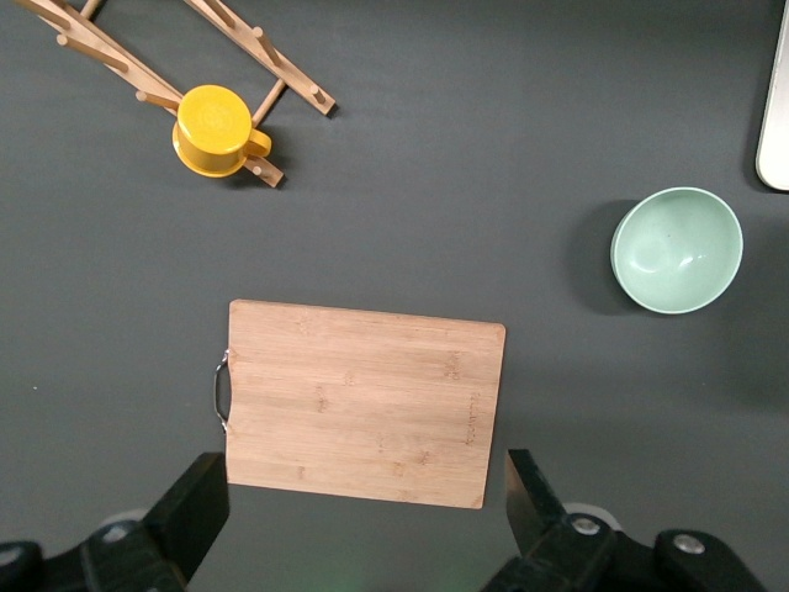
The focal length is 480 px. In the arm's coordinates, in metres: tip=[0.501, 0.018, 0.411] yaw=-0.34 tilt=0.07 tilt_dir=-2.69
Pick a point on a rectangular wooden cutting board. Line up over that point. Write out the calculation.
Rectangular wooden cutting board: pixel (364, 403)
Where the gripper would land: (405, 306)
Gap right in the picture ~ -0.053 m
Gap up in the picture ~ -0.120 m
Picture right, in the arm's axes = (cos(yaw), sin(yaw)) = (cos(-0.34), sin(-0.34)) = (0.943, -0.333)
Picture up, in the arm's axes = (-sin(yaw), cos(yaw)) = (0.333, 0.943)
Move = gap right * picture right + gap up * picture up = -0.053 * (0.943, -0.333) + (-0.120) * (0.333, 0.943) = (-0.090, -0.096) m
Target = tip + move = (0.501, 0.018) + (-0.090, -0.096) = (0.411, -0.078) m
Length of the move = sqrt((-0.090)**2 + (-0.096)**2) = 0.132 m
Lined up already (within 0.02 m)? 0.132 >= 0.02, so no
